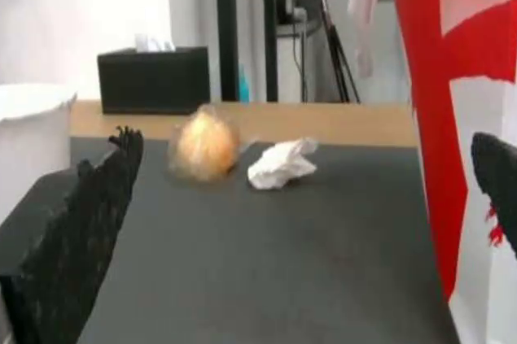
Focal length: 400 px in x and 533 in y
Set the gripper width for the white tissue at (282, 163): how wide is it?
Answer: 43 millimeters
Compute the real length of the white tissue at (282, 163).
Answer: 99 millimeters
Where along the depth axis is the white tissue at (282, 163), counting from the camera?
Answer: 462 millimeters
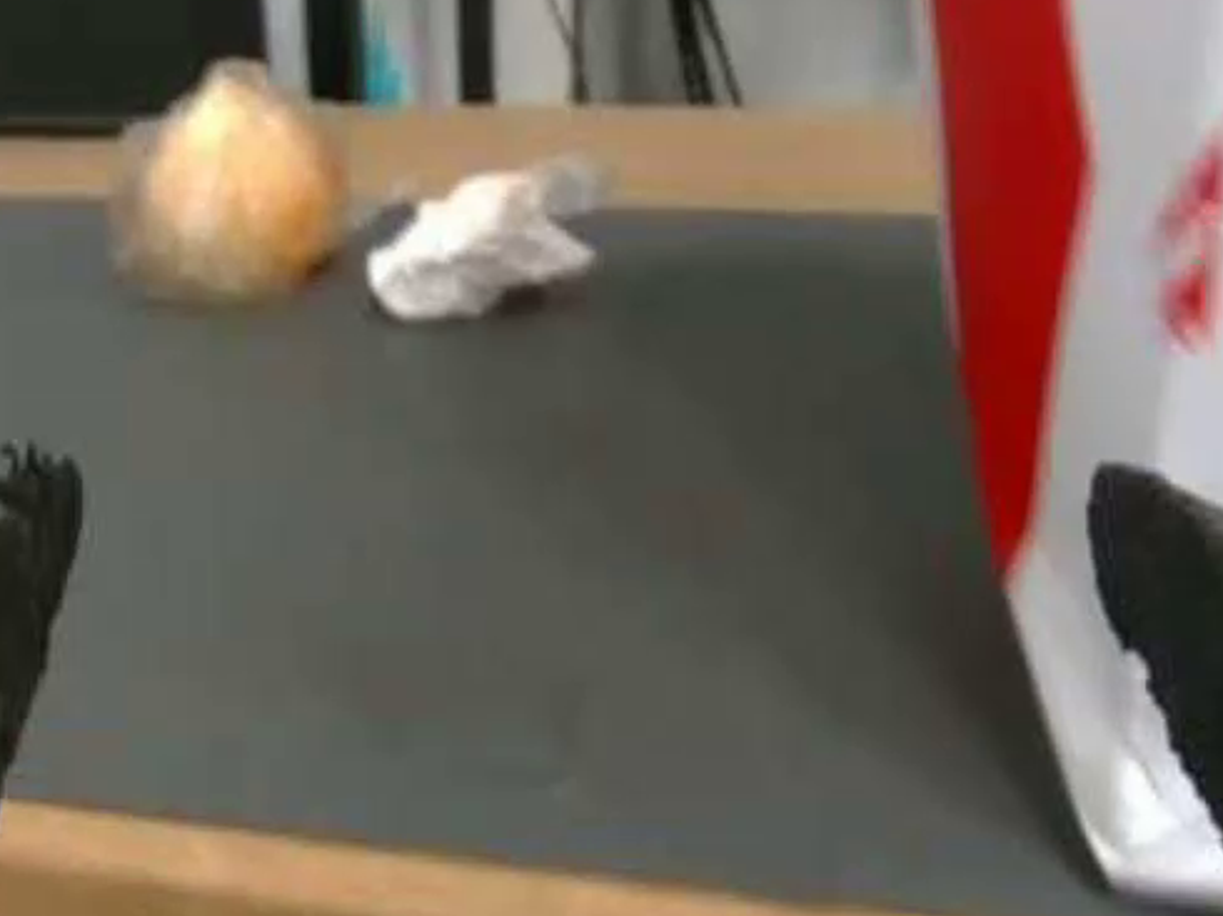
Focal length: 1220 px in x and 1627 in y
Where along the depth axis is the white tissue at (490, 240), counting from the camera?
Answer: 433 millimeters
